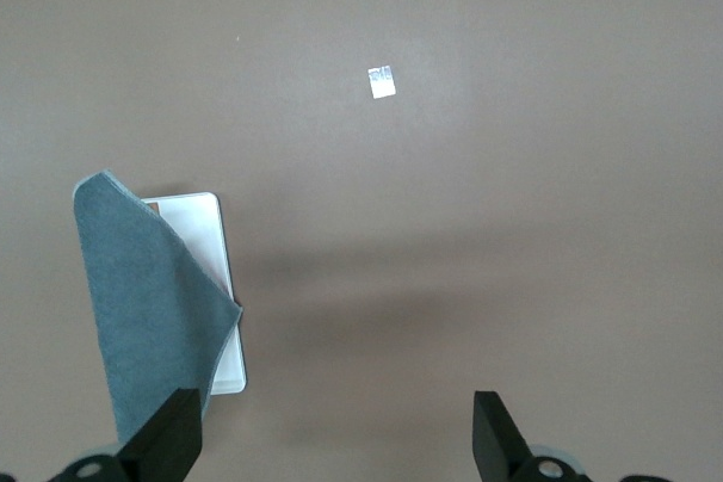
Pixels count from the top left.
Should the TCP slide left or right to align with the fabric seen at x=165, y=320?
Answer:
Left
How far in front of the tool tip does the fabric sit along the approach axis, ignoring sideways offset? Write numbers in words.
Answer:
Twenty-four centimetres
